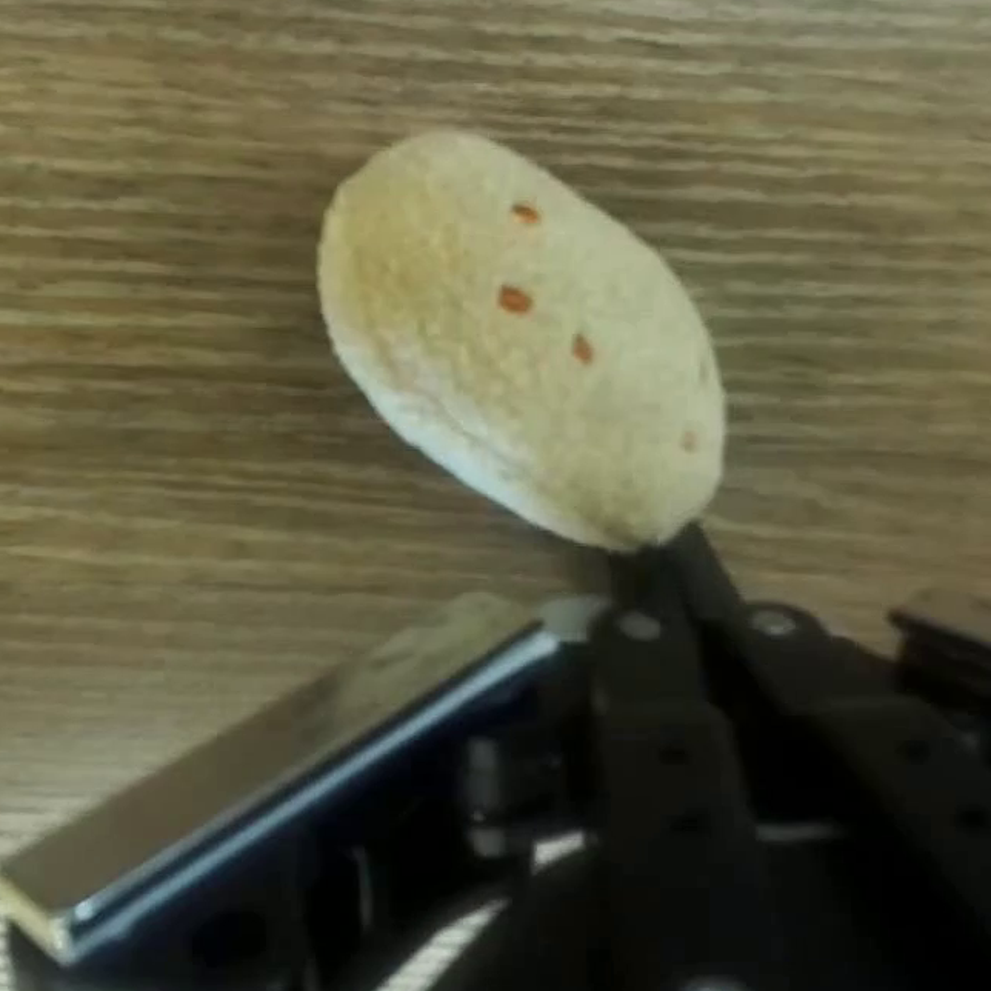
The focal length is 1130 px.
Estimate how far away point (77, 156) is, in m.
0.148
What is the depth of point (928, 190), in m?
0.162
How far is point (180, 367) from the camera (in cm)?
15.9
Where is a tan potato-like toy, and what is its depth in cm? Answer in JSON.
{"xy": [514, 323], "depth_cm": 13.4}
